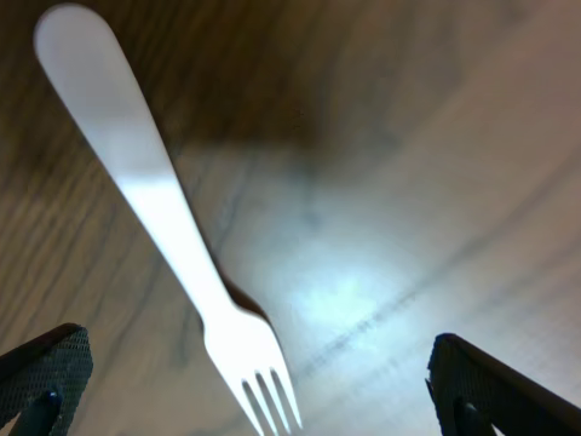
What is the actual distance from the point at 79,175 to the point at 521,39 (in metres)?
0.143

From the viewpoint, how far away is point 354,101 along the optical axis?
123 mm

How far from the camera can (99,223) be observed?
0.126 meters

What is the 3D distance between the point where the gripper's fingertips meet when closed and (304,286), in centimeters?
5.2

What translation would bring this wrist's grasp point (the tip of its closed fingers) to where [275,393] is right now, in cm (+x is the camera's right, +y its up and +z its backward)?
(0.2, -3.6, -6.5)

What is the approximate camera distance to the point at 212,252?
0.135 m

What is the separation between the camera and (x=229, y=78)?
0.116 m

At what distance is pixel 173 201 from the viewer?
0.125 metres

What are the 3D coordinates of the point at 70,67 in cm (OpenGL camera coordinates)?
(-6.4, 4.4, -10.8)

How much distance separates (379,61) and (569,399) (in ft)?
0.557

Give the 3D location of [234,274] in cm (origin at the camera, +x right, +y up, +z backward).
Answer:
(-2.0, -2.0, -13.9)

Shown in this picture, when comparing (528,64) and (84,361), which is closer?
(84,361)

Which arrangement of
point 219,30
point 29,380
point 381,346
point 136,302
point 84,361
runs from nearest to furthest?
point 29,380 < point 84,361 < point 219,30 < point 136,302 < point 381,346

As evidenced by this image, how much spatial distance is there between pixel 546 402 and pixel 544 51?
0.107 metres

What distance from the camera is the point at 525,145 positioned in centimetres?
13.7

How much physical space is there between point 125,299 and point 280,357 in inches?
2.44

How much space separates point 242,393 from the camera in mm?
156

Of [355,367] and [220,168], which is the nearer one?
[220,168]

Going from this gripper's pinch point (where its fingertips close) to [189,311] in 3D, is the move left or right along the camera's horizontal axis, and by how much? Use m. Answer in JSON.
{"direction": "left", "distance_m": 0.029}

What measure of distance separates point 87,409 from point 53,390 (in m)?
0.091

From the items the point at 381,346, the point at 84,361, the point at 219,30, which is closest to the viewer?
the point at 84,361

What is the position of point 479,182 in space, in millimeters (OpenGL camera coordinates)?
(64, 12, -139)

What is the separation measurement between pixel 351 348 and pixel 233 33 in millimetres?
121

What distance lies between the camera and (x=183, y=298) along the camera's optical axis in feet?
0.457

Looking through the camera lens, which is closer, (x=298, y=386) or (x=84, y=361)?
(x=84, y=361)

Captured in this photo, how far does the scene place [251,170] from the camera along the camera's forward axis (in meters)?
0.126

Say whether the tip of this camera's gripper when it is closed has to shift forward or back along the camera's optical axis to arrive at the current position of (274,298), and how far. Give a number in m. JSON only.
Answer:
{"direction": "forward", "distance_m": 0.050}
